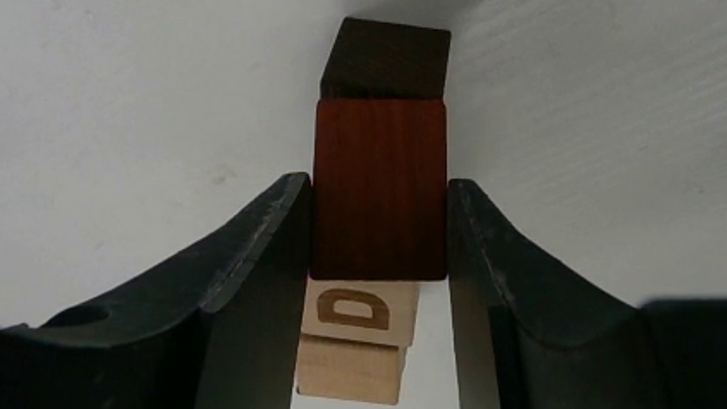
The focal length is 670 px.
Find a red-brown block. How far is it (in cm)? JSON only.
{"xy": [380, 152], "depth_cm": 14.4}
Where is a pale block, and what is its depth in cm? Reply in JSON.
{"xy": [365, 311], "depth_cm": 16.3}
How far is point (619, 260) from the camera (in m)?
0.23
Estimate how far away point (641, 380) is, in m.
0.04
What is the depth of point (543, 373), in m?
0.05
